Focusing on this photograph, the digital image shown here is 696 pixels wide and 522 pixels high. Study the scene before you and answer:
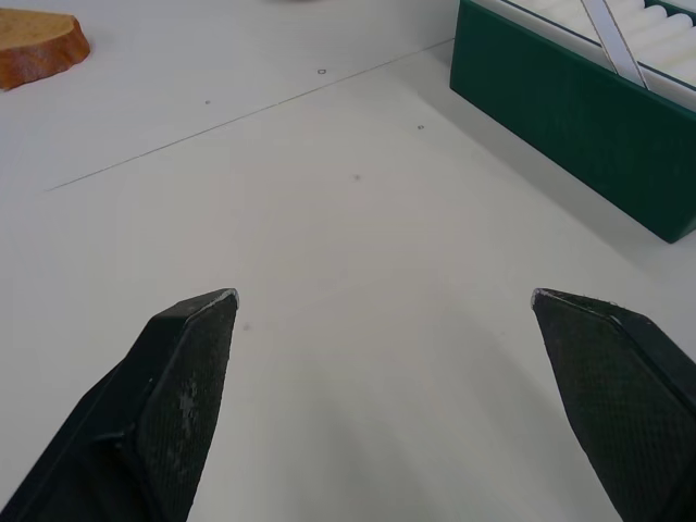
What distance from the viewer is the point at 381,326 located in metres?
0.184

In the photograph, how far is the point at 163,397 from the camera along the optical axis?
0.205ft

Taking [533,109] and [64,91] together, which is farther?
[64,91]

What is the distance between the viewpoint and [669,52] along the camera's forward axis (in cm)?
20.1

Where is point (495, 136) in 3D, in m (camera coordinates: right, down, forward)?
(0.089, -0.074, 0.259)

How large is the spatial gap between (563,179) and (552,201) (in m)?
0.019

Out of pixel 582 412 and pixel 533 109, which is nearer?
pixel 582 412

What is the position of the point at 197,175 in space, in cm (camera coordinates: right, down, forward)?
(-8.8, -4.9, 25.4)

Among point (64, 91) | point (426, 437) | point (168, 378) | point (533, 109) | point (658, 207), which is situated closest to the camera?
point (168, 378)

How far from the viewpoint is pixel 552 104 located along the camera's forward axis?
227 millimetres

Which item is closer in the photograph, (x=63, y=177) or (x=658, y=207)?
(x=658, y=207)

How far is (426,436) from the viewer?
6.07 inches

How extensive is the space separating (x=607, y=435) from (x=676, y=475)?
0.014m

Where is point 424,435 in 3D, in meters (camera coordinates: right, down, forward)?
(0.028, 0.063, 0.155)

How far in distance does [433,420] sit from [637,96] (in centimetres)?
16.5

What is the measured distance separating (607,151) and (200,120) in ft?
0.797

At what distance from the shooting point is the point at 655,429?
62 mm

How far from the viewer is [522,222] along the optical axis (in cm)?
21.6

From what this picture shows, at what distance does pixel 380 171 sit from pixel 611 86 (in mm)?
118

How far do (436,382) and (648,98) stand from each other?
0.152 m

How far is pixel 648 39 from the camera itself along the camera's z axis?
0.210 metres

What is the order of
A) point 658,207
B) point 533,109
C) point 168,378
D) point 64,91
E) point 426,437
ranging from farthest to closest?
point 64,91
point 533,109
point 658,207
point 426,437
point 168,378

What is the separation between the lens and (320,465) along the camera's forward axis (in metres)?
0.150
